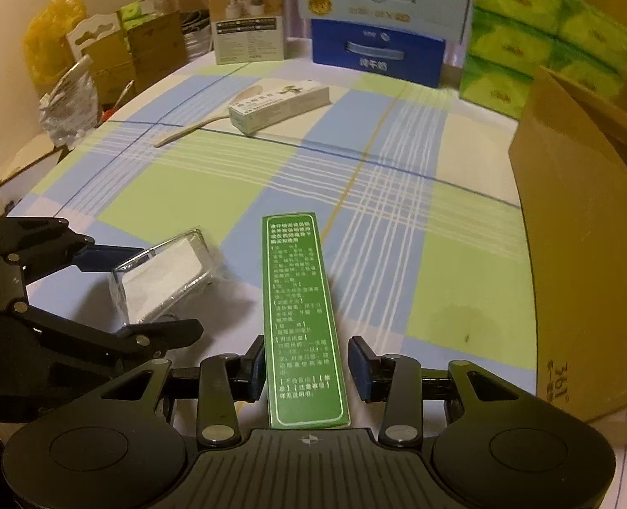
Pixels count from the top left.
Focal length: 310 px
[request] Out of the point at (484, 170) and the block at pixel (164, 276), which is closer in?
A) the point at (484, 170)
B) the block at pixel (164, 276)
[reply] B
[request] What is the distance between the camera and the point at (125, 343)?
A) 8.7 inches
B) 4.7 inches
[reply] B
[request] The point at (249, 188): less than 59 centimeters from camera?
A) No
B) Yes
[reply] B
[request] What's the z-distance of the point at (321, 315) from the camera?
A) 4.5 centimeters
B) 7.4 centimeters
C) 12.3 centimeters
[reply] C
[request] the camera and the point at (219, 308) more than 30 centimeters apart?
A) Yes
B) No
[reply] B
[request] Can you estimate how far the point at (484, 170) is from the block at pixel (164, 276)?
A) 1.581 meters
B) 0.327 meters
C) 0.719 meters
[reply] B
